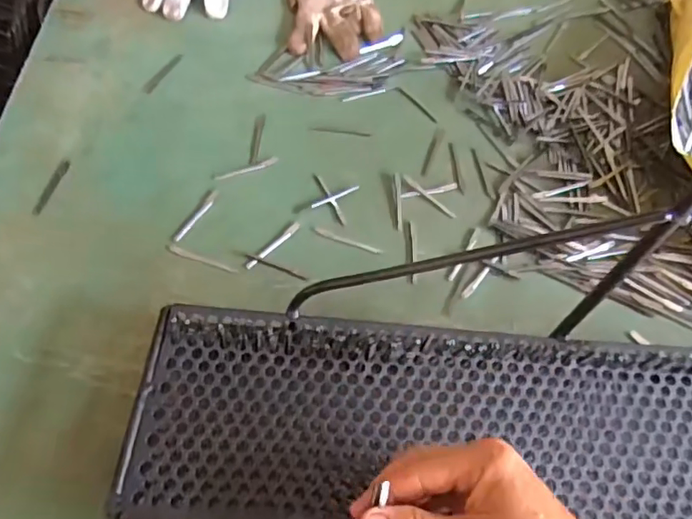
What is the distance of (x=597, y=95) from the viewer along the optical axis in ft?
2.148

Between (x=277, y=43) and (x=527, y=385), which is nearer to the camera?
(x=527, y=385)

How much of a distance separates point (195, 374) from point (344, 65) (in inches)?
16.34

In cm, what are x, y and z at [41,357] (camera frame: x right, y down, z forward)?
(-24.4, 7.9, 46.0)

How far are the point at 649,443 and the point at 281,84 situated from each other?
1.614 feet

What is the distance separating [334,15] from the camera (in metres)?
0.685

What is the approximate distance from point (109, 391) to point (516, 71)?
55.4cm

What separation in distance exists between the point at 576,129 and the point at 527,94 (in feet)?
0.226

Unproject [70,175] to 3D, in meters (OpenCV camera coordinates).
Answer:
(-0.271, -0.083, 0.557)

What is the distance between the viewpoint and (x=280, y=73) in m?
0.644

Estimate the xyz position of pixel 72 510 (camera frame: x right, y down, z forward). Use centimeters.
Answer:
(-19.9, 18.2, 42.1)

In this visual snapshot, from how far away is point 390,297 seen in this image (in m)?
0.508

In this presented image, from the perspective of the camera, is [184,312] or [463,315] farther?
[463,315]

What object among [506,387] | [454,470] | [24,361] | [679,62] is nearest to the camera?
[454,470]

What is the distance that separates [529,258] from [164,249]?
0.344 meters

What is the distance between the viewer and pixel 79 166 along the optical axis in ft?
1.841

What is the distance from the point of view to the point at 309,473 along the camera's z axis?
1.228 ft

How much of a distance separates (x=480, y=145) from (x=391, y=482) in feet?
1.322

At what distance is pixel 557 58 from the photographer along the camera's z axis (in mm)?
686

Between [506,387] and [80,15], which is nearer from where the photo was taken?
[506,387]

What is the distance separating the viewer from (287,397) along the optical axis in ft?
1.312

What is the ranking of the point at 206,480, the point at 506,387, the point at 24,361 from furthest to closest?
1. the point at 24,361
2. the point at 506,387
3. the point at 206,480

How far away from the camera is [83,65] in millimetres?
632
